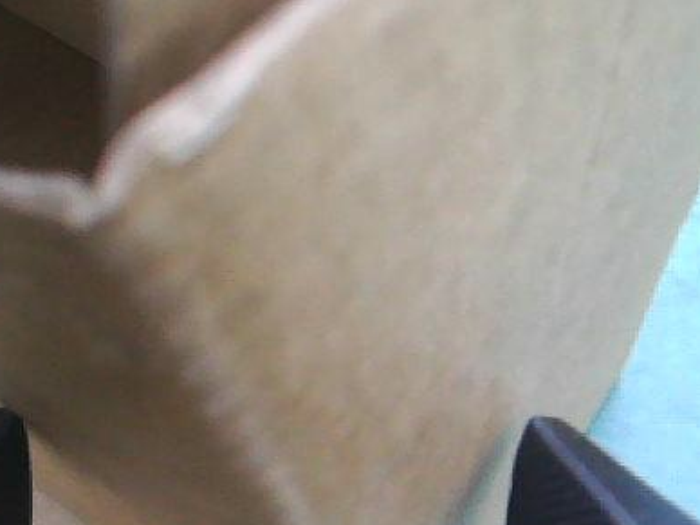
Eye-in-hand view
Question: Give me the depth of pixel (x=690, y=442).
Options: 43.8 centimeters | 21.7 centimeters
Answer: 21.7 centimeters

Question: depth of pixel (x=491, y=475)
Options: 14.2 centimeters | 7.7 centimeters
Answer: 14.2 centimeters

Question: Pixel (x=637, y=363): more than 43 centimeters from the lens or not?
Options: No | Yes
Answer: No

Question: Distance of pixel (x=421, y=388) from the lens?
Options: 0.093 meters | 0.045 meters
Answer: 0.093 meters

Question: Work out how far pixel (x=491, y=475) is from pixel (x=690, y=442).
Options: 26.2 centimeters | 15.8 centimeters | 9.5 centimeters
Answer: 9.5 centimeters

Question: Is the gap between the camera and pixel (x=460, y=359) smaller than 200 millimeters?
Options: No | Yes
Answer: Yes

